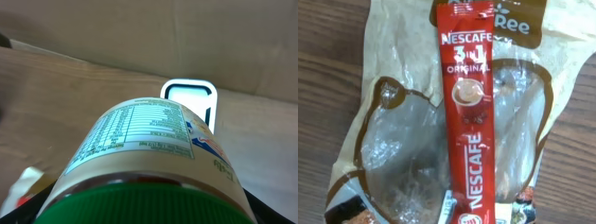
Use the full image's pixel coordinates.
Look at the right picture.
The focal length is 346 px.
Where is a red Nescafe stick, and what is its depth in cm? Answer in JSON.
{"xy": [470, 139], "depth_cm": 20.7}
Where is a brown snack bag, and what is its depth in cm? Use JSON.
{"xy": [400, 96], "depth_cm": 22.4}
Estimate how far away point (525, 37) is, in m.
0.211
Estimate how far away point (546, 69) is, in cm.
21.8
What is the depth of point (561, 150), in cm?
24.5
